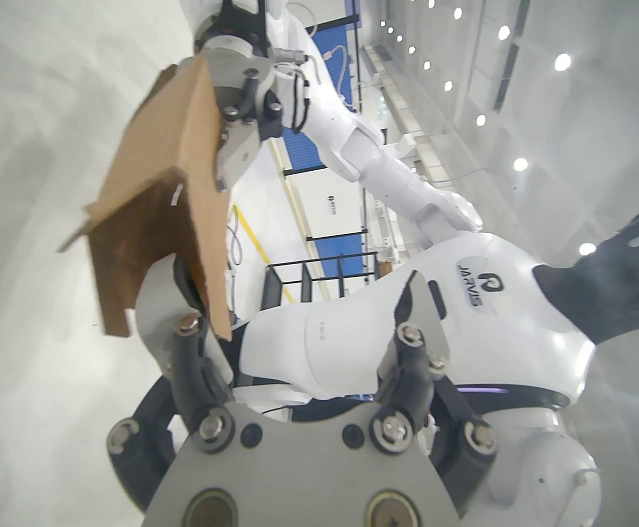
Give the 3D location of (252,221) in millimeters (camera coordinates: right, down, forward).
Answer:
(-493, -429, 2244)

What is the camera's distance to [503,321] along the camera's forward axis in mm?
311

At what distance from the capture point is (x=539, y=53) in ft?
8.726

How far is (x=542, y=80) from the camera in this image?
9.037ft

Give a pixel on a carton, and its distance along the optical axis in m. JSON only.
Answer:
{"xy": [150, 169], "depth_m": 0.090}

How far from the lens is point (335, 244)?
3980 millimetres

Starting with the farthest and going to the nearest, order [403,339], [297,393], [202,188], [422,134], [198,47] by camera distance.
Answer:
[422,134], [297,393], [198,47], [202,188], [403,339]

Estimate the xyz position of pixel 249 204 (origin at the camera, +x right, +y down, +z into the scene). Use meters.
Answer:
(-0.518, -0.580, 2.208)

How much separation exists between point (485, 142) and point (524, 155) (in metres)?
0.826

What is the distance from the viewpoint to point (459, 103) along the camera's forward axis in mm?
4283

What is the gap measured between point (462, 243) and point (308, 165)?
10.241ft

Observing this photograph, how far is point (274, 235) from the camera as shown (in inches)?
110.18

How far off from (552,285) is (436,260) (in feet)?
0.547

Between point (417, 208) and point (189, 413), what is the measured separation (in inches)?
21.49

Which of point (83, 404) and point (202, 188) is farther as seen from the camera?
point (83, 404)

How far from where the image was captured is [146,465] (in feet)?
0.205

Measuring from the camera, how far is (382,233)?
4.557 meters

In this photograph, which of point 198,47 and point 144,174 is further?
point 198,47
